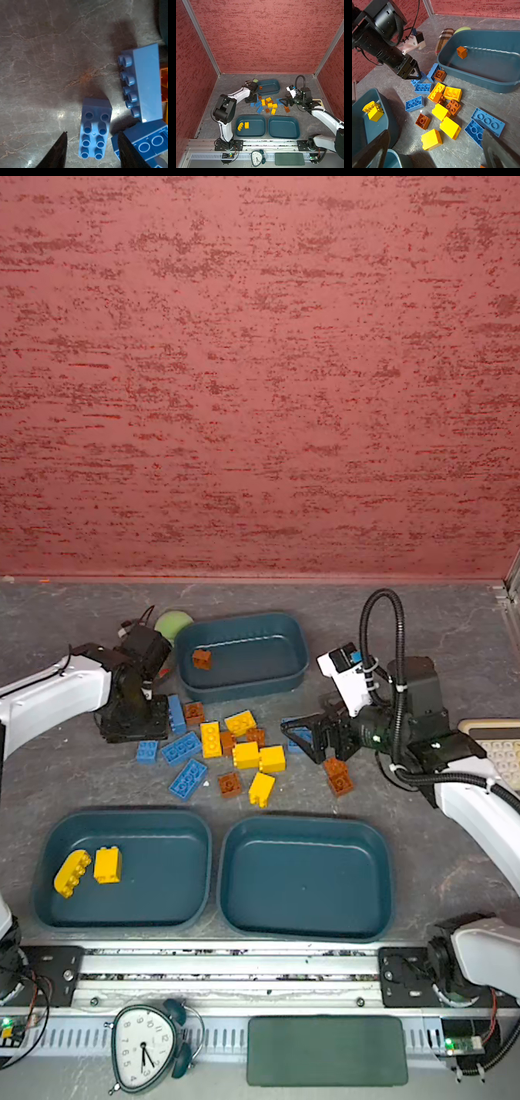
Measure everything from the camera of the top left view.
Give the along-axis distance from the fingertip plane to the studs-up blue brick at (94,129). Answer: The studs-up blue brick at (94,129) is 0.4in ahead.
